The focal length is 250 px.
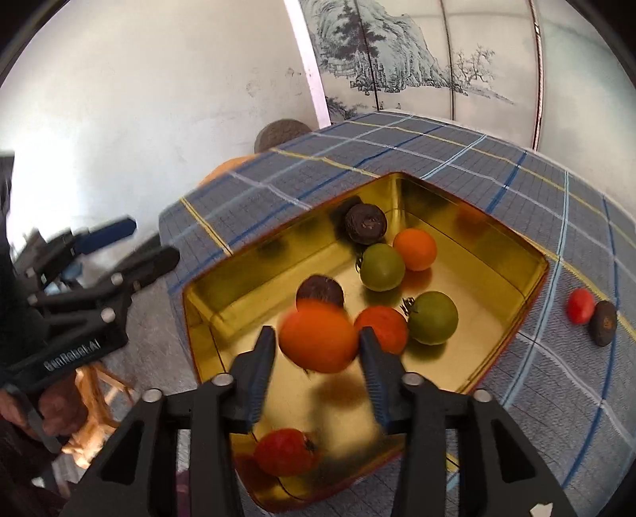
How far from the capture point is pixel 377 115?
550 millimetres

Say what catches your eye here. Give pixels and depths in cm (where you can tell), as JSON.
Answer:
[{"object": "red-orange fruit", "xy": [383, 326], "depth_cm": 14.2}, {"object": "green tomato", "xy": [381, 267], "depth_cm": 17.4}, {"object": "small red tomato", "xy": [581, 306]}, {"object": "orange fruit", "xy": [415, 249], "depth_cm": 18.1}, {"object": "orange mandarin", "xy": [319, 341], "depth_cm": 9.6}, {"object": "dark wrinkled fruit", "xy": [366, 223], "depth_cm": 21.8}]

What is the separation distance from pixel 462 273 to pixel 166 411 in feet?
0.722

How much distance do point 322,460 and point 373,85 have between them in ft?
5.118

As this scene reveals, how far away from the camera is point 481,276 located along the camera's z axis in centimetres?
17.7

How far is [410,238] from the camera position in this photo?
0.185 m

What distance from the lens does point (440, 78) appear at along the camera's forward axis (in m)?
0.754

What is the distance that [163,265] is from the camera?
0.130 metres

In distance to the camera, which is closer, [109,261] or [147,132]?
[147,132]

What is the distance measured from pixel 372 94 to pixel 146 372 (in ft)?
6.376

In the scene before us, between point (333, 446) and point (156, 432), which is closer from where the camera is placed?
point (156, 432)

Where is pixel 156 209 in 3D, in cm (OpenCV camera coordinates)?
(-107.4, -40.6, 134.2)

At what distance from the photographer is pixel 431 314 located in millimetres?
138

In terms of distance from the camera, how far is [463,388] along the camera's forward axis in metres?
0.126

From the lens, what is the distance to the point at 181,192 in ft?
4.566

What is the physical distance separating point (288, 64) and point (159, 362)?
1.980 m

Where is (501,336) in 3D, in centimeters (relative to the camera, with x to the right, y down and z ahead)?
(13.8, 4.9, 13.9)
